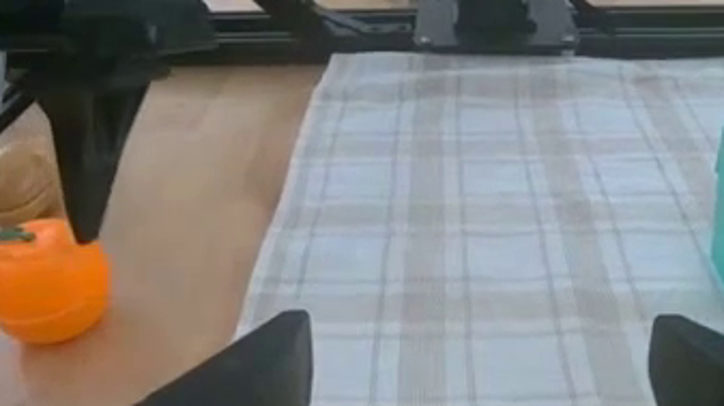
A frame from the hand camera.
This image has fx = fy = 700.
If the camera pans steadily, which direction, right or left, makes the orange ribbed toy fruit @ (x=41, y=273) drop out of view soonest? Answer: right
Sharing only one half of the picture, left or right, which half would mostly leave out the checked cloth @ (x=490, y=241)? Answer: left
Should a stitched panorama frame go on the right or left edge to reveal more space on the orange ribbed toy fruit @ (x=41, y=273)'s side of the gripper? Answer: left
